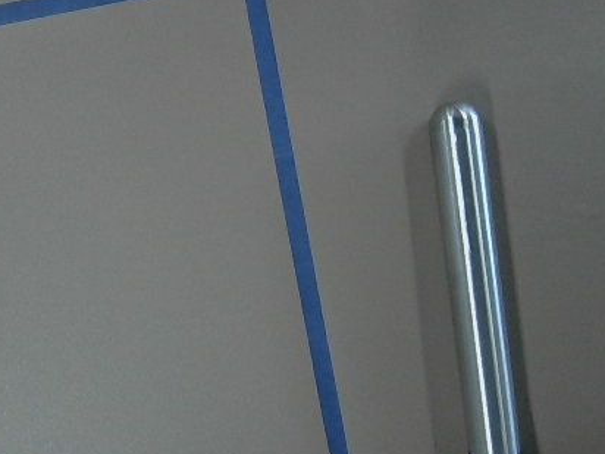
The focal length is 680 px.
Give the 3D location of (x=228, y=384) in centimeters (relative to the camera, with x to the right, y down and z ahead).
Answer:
(-3.8, 8.1, 35.3)

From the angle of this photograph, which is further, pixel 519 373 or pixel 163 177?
pixel 519 373

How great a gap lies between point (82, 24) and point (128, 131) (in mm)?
56

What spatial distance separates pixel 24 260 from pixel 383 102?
0.198 metres

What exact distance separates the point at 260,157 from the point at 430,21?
0.106 m

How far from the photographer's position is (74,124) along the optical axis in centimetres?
33.0

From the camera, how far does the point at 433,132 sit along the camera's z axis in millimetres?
336

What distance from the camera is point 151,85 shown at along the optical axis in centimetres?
33.1

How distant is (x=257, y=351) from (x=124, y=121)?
135 millimetres

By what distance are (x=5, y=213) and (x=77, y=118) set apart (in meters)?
0.061

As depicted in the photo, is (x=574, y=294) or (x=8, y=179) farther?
(x=574, y=294)

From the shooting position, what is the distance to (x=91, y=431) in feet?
1.151

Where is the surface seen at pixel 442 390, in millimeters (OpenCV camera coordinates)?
(72, 84, 363)

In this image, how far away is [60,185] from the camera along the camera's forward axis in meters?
0.333

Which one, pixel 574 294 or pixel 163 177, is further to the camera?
pixel 574 294

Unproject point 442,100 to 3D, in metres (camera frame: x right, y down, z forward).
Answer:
(0.069, -0.063, 0.344)

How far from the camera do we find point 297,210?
1.131 feet

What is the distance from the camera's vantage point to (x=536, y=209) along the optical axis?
0.355 meters

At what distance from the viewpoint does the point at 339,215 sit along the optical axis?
0.347 metres

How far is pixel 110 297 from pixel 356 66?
169 millimetres

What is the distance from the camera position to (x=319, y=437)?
1.184 feet
